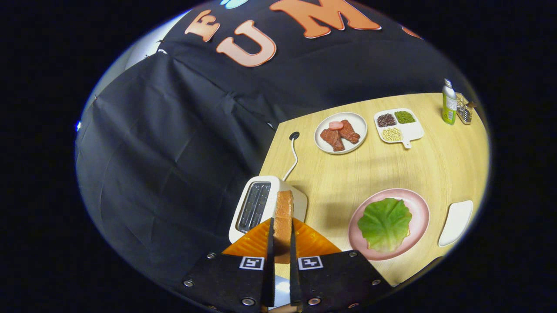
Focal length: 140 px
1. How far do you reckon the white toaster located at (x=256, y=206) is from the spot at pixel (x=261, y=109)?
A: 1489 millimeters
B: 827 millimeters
B: 827 millimeters
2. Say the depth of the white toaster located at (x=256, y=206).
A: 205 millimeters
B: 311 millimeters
B: 311 millimeters
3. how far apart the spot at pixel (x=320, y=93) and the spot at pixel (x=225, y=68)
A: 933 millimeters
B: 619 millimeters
B: 619 millimeters
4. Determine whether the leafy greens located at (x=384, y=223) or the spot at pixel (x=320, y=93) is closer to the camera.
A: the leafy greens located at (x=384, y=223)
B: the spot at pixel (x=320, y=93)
A: the leafy greens located at (x=384, y=223)
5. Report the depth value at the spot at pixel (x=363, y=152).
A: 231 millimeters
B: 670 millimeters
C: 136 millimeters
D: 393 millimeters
D: 393 millimeters
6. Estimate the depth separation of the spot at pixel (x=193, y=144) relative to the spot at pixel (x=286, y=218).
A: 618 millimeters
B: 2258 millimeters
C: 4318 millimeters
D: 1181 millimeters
A: 618 millimeters
